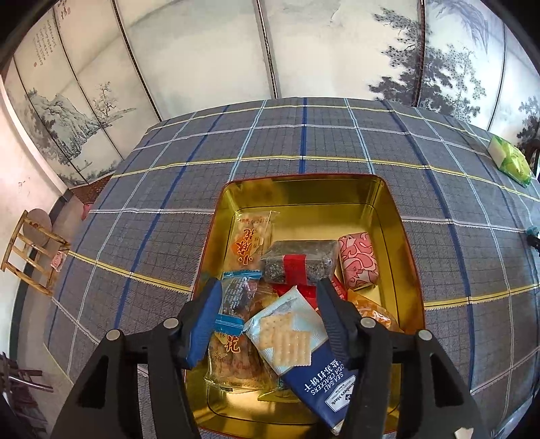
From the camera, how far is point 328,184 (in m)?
0.21

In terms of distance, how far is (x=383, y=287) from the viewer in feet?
0.58

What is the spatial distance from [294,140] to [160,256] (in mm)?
279

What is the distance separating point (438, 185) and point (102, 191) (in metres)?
0.68

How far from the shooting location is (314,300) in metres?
0.16

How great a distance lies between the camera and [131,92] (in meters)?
0.59

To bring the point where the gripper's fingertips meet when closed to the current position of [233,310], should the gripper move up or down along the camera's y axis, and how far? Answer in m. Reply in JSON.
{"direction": "down", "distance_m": 0.026}

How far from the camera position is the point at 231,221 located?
23.0 centimetres

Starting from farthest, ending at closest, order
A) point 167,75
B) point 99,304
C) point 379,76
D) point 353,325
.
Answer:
point 167,75 > point 379,76 > point 99,304 > point 353,325

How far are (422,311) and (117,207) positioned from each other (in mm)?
465

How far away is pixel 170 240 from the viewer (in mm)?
251

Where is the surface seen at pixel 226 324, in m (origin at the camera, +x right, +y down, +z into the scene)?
(-0.032, 0.071, 0.143)

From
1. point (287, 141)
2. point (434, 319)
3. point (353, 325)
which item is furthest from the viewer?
point (287, 141)

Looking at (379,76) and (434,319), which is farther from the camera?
(379,76)

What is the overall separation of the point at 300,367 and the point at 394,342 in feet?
0.27

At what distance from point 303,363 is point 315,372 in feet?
0.04

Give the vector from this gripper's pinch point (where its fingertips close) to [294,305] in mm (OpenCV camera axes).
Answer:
(19, 22, 18)

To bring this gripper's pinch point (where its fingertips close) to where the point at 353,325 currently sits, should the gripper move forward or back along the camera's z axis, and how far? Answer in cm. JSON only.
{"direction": "back", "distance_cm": 5.9}

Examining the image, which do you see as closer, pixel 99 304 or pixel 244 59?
pixel 99 304

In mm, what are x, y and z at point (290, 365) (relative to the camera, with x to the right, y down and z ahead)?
(15, 94, 122)

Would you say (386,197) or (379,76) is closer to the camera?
(386,197)

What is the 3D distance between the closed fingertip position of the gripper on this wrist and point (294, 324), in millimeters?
40

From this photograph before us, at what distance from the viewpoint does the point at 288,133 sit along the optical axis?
13.83 inches

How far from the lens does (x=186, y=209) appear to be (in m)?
0.28

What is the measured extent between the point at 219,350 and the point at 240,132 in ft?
1.23

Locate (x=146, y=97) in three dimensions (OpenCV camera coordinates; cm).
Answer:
(-50.2, -54.3, 61.3)

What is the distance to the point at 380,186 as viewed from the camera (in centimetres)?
19.4
